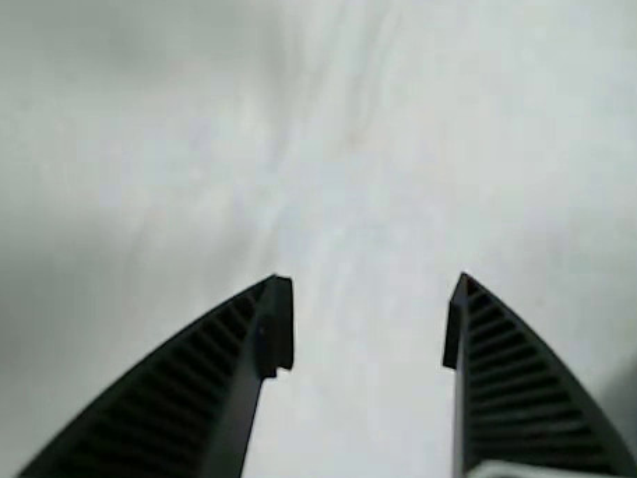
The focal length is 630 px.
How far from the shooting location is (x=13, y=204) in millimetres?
176

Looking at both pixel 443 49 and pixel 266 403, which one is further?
pixel 266 403

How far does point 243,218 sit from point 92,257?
0.150ft

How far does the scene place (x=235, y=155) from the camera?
0.554 ft

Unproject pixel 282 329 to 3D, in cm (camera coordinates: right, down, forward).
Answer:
(-0.7, 1.8, 12.7)

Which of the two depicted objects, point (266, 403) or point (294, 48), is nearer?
point (294, 48)

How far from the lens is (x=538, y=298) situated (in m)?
0.190

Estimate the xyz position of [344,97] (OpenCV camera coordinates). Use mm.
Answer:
(7, -37, 162)

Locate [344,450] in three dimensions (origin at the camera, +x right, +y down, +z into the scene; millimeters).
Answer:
(9, 71, 217)

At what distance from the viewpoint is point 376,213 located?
0.177 meters

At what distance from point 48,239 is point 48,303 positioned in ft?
0.072

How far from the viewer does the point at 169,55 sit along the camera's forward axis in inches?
6.18

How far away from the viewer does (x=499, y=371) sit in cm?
10.0

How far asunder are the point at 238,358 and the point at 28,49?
10.2cm

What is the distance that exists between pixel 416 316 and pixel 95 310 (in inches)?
3.82

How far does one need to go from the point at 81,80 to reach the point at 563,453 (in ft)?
0.451

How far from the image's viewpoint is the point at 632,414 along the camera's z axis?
0.210 m

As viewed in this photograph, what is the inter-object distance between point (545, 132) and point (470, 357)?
0.282 ft

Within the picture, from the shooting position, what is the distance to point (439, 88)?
0.527 feet

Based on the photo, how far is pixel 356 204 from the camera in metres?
0.176
